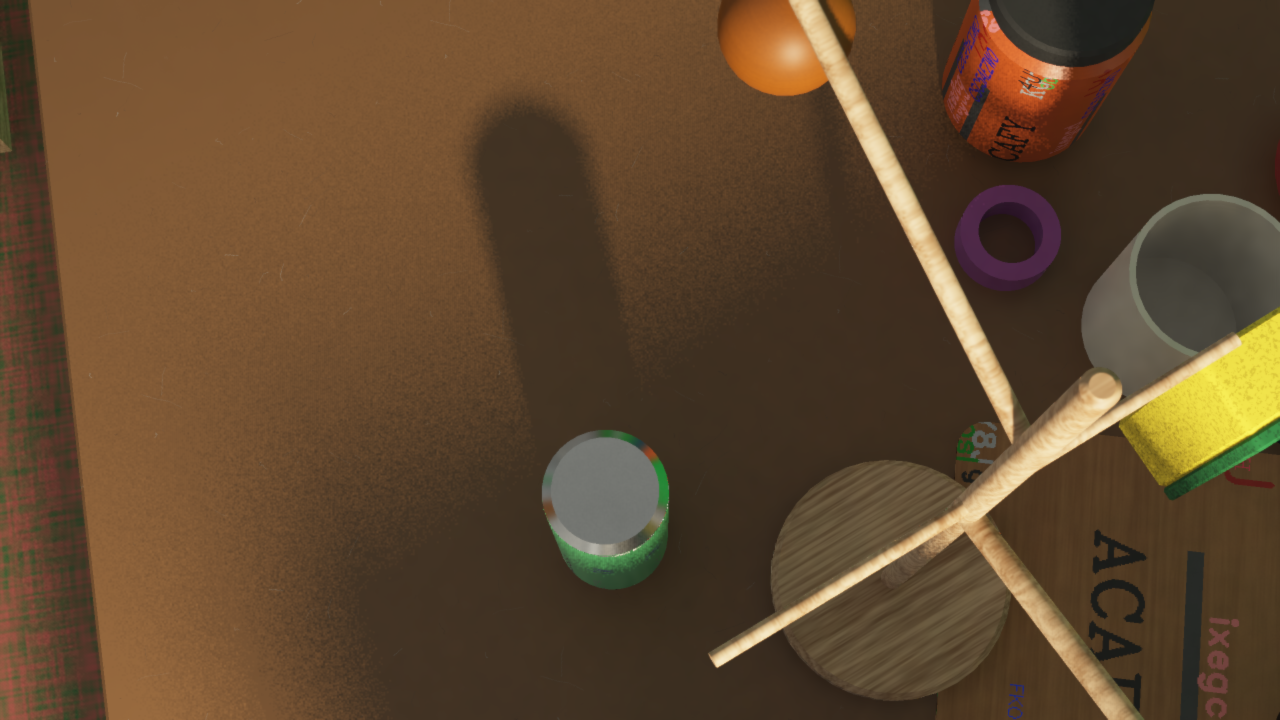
Input: The can seen at (608, 507) closer than 200 cm to the lens?
Options: No | Yes
Output: Yes
Input: does the spot at pixel (1024, 159) exceed 200 cm in distance from the camera
Options: Yes | No
Output: No
Input: i need the depth for the spot at pixel (889, 211)
Options: 610 cm | 169 cm | 321 cm | 89 cm
Output: 89 cm
Input: i need the depth for the spot at pixel (848, 647)
Options: 242 cm | 118 cm | 169 cm | 82 cm
Output: 82 cm
Input: What's the distance from my viewpoint to the spot at pixel (1209, 262)?
Options: 156 cm | 87 cm | 48 cm
Output: 87 cm
Input: Tell me the distance from the viewpoint to the spot at pixel (1083, 563).
Options: 85 cm | 42 cm
Output: 85 cm
Input: What's the z-distance of the spot at pixel (1128, 50) from the camera?
Options: 362 cm | 169 cm | 79 cm | 37 cm
Output: 79 cm
